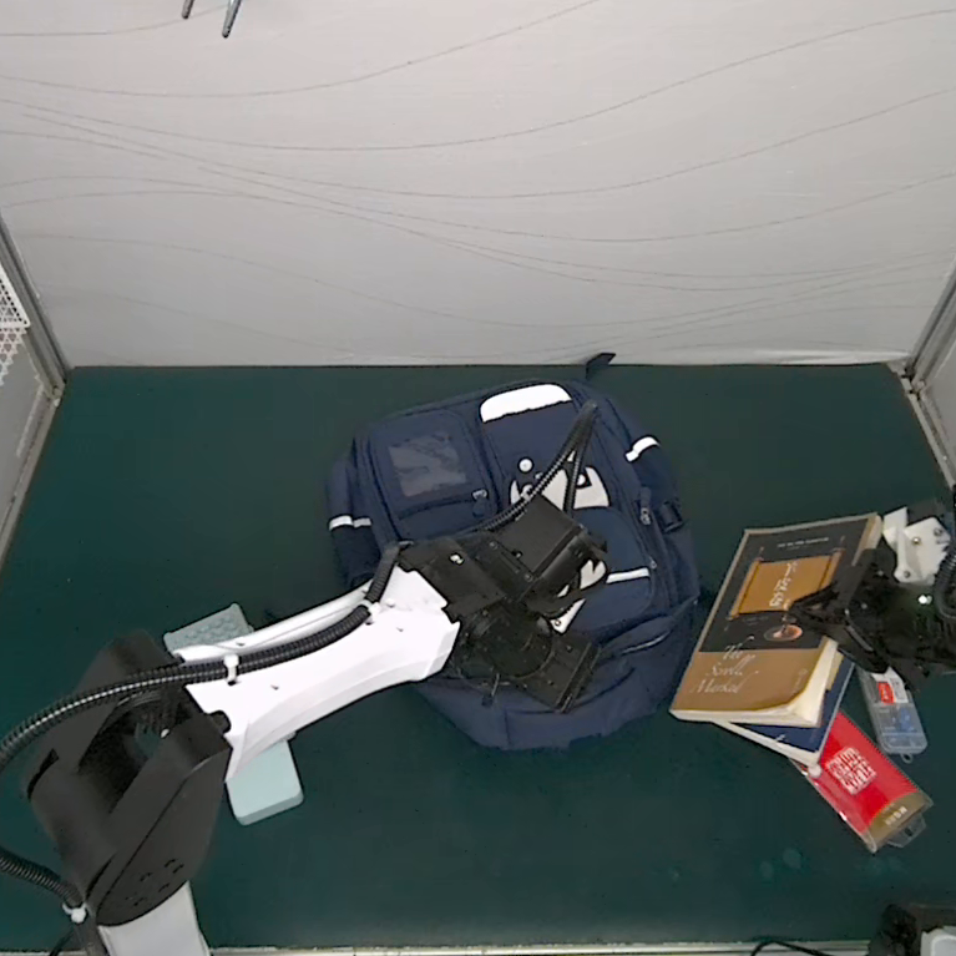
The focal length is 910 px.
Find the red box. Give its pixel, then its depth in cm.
(878, 799), 86.1 cm
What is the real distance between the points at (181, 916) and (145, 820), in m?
0.17
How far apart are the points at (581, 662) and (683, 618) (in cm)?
21.7
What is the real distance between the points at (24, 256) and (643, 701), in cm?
89.4
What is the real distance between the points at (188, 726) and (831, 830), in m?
0.66
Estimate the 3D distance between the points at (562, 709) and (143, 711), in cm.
35.4
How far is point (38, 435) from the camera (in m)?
1.23
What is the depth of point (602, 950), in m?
0.80
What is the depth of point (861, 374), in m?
1.28
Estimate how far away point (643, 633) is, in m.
0.91
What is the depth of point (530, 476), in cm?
104.9
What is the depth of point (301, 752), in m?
0.90
